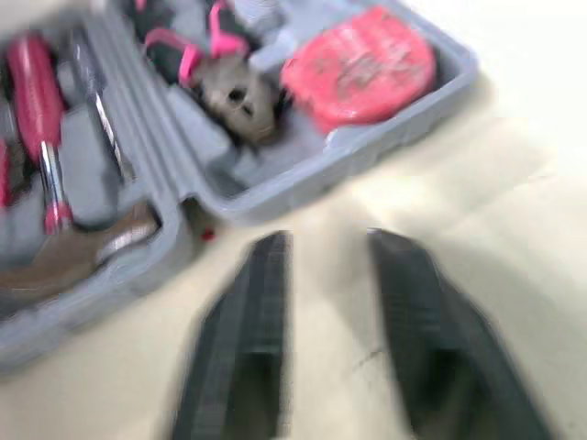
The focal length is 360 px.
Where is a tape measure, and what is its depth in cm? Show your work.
Location: (358, 68)
Opposite edges: (306, 108), (417, 33)
Apparent span = sqrt((417 - 306)^2 + (108 - 33)^2) = 134 px
Physical span ≈ 5.7 cm
Depth = focal length * physical span / apparent span = 360 * 5.7 / 134 = 15.3 cm
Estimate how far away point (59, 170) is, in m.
0.162
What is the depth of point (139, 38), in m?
0.200
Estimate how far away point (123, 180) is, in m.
0.155
